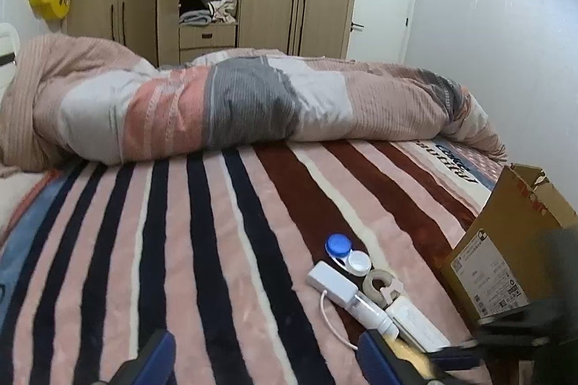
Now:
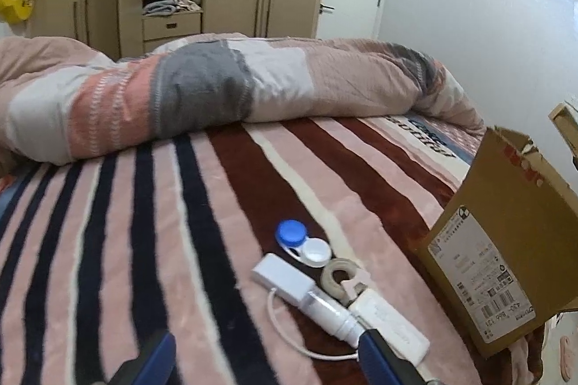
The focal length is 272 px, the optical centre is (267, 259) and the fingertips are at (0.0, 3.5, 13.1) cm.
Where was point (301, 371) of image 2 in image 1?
[346, 362]
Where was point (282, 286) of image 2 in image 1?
[332, 289]
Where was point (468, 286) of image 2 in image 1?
[483, 298]
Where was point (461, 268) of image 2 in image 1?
[478, 283]
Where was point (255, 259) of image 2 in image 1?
[308, 266]
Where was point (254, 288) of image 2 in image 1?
[308, 291]
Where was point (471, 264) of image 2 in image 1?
[486, 279]
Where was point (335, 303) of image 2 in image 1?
[375, 306]
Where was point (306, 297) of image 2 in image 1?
[352, 299]
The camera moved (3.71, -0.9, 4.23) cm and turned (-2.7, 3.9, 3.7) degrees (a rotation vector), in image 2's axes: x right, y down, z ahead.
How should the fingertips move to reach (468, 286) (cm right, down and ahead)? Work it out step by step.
Same point in image 1: (483, 298)
Lens distortion: too large to triangulate
Depth by eye ≈ 22.0 cm
Right of the camera ≈ 20.4 cm
Down from the camera ≈ 2.7 cm
Offset = (right, down, depth) − fingertips = (20.4, 2.7, 22.0) − (0.0, 3.5, 13.1) = (20.4, -0.8, 8.9) cm
Between the fingers? no
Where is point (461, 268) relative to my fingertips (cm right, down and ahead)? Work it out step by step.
Same point in image 1: (478, 283)
Lens distortion: too large to triangulate
Depth by eye ≈ 22.5 cm
Right of the camera ≈ 19.7 cm
Down from the camera ≈ 0.9 cm
Offset = (right, down, depth) − fingertips = (19.7, 0.9, 22.5) − (0.0, 3.5, 13.1) = (19.7, -2.6, 9.4) cm
Between the fingers? no
